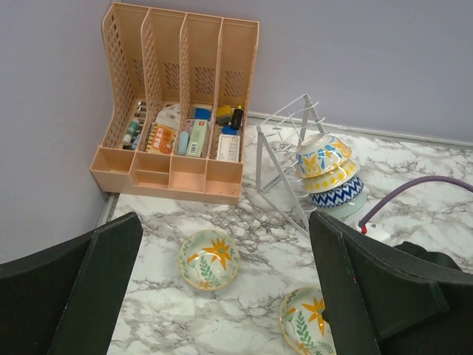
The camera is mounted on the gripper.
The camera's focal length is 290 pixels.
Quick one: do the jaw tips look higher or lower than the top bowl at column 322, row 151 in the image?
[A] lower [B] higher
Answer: A
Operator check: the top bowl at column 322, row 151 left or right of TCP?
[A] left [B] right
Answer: B
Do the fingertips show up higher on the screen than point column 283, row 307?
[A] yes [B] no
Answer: A
